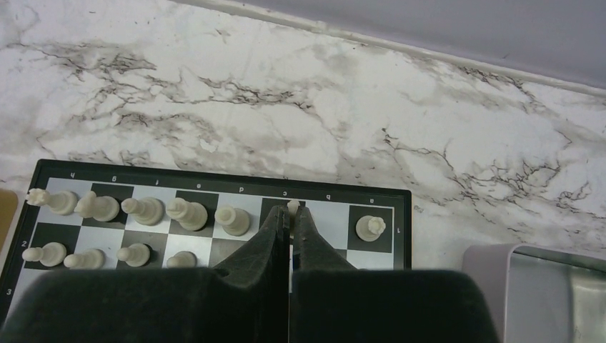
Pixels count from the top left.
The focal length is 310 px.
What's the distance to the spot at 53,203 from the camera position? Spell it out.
Two hundred eleven millimetres.
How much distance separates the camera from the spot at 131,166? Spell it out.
Two hundred forty-eight millimetres.
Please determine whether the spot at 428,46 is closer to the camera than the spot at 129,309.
No.
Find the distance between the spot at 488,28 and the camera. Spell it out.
Two hundred fifty-five millimetres.
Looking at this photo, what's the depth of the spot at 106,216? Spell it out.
Two hundred fifteen millimetres.
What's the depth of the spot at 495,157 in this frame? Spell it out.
Two hundred fifty-five millimetres.
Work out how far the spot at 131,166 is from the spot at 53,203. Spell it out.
Fifty-seven millimetres.
